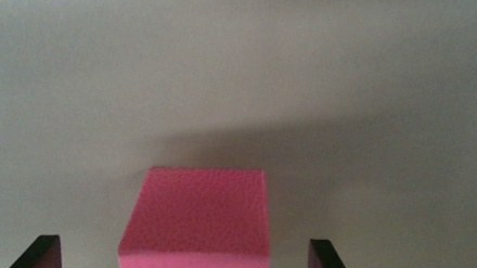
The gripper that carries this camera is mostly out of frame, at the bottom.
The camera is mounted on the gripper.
Please tell me the depth of the red block as seen from the camera.
(1) 289 millimetres
(2) 165 millimetres
Answer: 2
Quick one: in the hand's frame, is the red block up or down from the tool line, and how far in mm?
Answer: 1 millimetre down
What's the left-right separation from the fingertips to the red block in mm?
Answer: 4 millimetres right
